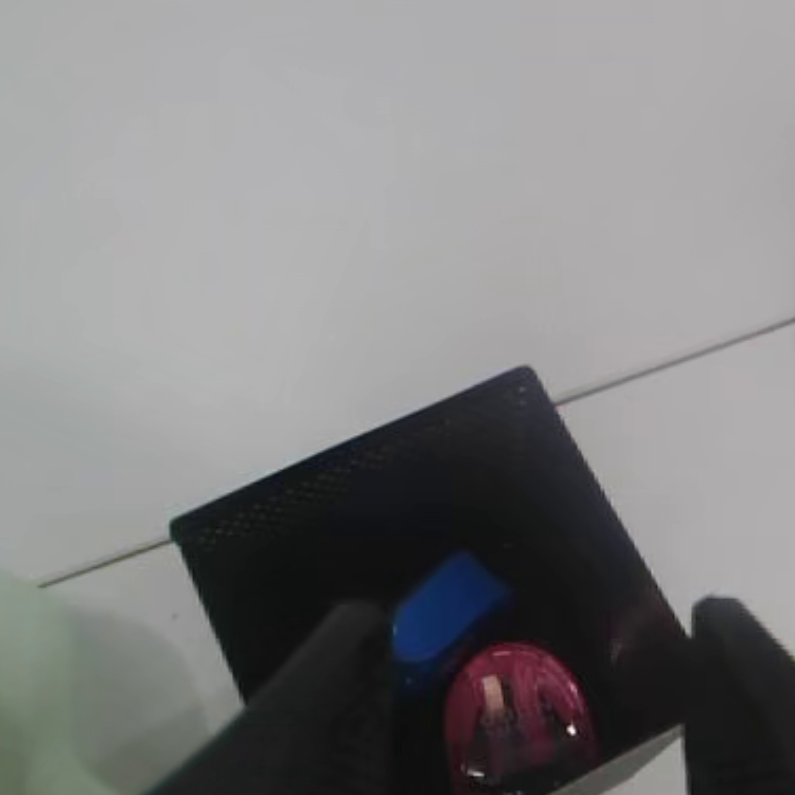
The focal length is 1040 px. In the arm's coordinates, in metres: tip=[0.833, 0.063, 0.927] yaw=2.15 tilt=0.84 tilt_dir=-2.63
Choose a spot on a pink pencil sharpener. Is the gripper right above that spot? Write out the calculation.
Pink pencil sharpener: pixel (516, 717)
Spot straight below the gripper: (509, 748)
Gap right in the picture ≈ 0.001 m
Gap up in the picture ≈ 0.005 m
Picture right, in the arm's axes = (cos(yaw), sin(yaw)) = (cos(2.15), sin(2.15)) = (-0.547, 0.837)
Picture up, in the arm's axes = (-sin(yaw), cos(yaw)) = (-0.837, -0.547)
Move = gap right × picture right + gap up × picture up = 0.001 × (-0.547, 0.837) + 0.005 × (-0.837, -0.547) = (-0.005, -0.002) m
New position = tip + move = (0.833, 0.063) + (-0.005, -0.002) = (0.828, 0.061) m
Distance to move = √((-0.005)² + (-0.002)²) = 0.005 m
Lined up (within 0.02 m)? 0.005 < 0.02, so yes
